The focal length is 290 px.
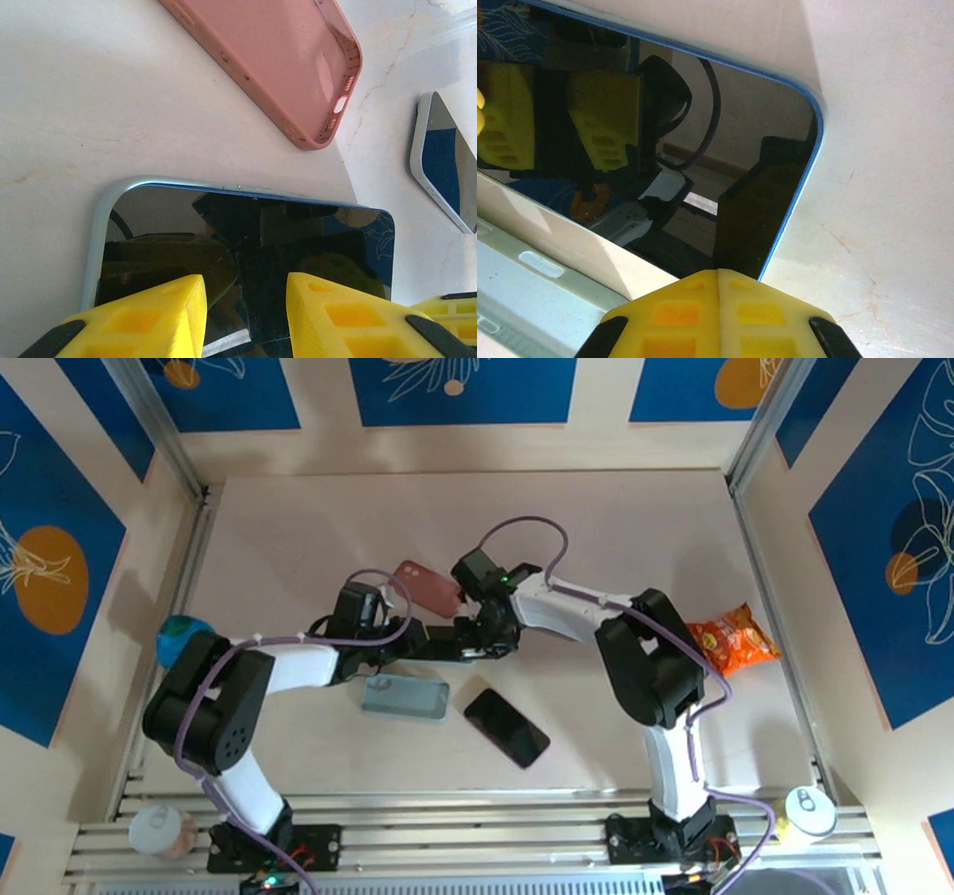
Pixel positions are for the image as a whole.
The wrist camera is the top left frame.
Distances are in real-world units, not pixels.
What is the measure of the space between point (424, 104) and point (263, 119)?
15.8cm

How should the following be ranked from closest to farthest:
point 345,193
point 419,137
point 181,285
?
point 181,285 → point 345,193 → point 419,137

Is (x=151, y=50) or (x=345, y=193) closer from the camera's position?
(x=151, y=50)

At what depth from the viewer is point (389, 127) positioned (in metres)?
0.198

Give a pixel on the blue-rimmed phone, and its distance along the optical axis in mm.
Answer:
[246, 245], 113 mm

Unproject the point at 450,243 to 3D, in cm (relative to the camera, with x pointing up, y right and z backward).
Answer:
(-5.7, 18.7, -25.6)

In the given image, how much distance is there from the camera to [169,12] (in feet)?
0.343

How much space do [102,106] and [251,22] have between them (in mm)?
75

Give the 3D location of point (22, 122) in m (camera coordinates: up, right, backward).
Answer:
(0.015, -0.058, -0.078)

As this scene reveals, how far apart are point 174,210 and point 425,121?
0.660 ft

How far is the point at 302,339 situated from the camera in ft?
0.237

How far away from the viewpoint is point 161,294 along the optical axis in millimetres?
76

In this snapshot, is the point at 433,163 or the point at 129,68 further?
the point at 433,163

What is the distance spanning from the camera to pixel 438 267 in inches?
9.41

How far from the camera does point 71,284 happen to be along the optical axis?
0.083 metres

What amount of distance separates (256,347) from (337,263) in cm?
5.8

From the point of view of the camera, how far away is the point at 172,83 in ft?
0.342

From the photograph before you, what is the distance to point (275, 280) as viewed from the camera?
0.121 metres
